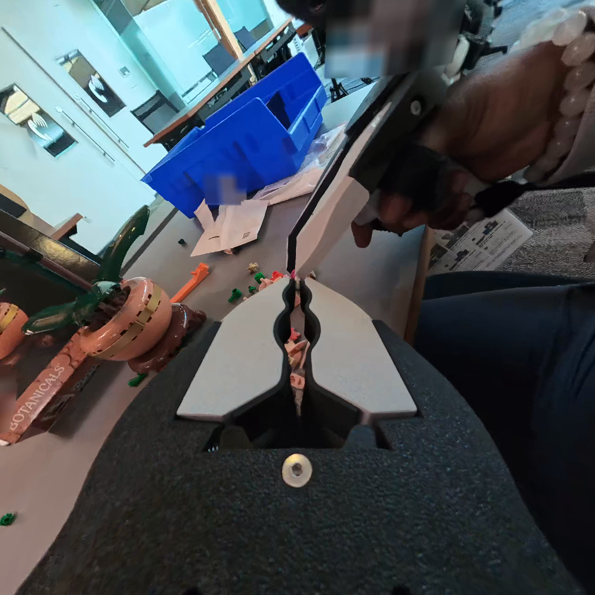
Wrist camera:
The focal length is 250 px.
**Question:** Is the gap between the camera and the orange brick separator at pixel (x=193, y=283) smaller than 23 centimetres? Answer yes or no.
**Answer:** No

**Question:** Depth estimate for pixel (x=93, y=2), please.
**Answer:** 376.6 centimetres

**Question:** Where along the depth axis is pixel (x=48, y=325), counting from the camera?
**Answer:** 19.9 centimetres

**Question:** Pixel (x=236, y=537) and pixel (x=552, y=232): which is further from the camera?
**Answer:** Pixel (x=552, y=232)

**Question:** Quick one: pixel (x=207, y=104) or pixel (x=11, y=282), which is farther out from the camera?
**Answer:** Pixel (x=207, y=104)

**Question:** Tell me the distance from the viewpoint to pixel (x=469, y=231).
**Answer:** 62.3 centimetres

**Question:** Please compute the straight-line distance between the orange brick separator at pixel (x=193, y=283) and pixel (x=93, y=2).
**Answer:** 633.3 centimetres

